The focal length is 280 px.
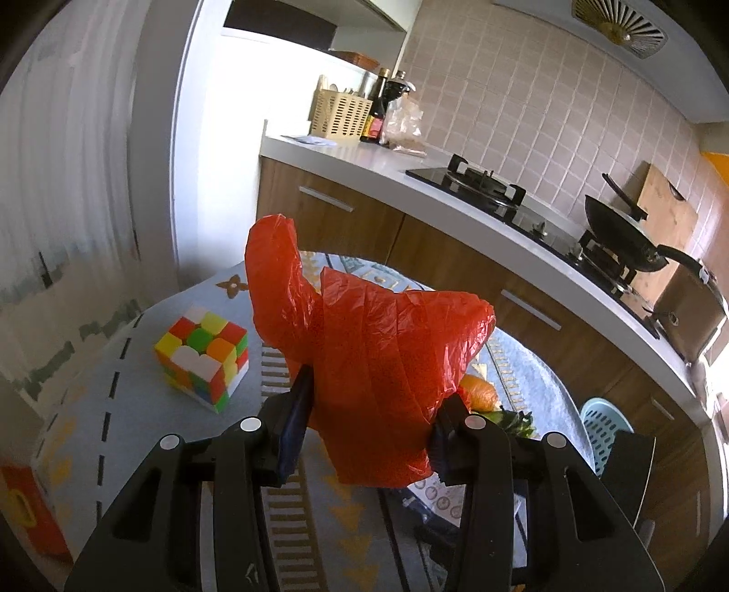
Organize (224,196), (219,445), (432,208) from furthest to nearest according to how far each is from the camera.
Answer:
(224,196)
(432,208)
(219,445)

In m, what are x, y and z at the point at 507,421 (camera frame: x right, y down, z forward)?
(0.150, 0.125, 0.246)

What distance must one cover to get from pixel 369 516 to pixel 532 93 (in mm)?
1142

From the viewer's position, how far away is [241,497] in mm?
48

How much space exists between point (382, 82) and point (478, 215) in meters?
0.615

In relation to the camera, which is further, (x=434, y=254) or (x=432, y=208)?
(x=434, y=254)

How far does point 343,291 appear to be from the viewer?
0.354 feet

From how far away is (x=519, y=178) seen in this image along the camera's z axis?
0.808 m

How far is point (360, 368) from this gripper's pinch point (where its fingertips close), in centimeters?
3.9

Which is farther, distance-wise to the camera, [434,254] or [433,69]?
[433,69]

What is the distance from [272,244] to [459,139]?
101.0 cm

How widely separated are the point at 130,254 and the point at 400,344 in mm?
1026

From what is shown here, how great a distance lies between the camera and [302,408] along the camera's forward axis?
9.0 centimetres

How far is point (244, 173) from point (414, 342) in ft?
2.162

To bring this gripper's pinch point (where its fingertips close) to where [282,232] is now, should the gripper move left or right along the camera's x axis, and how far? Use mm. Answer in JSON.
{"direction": "left", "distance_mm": 31}

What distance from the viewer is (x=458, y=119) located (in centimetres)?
81.1

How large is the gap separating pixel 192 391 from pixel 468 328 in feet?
0.650

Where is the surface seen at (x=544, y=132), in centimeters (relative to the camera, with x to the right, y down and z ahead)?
(61.5, -58.0, 67.6)

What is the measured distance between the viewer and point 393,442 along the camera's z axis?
0.305ft

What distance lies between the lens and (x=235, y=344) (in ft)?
0.610

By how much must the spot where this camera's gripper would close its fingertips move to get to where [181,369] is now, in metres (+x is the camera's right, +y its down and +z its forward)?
(-0.126, 0.012, 0.028)

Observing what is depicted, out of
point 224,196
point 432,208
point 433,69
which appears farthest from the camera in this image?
point 433,69

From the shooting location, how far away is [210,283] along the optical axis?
0.287 meters

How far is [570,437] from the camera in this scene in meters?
0.268

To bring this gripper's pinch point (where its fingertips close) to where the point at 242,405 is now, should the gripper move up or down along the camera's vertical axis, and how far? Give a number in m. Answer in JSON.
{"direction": "down", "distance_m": 0.051}

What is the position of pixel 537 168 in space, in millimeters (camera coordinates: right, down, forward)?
(603, -463, 754)

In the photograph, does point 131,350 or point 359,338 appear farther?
point 131,350
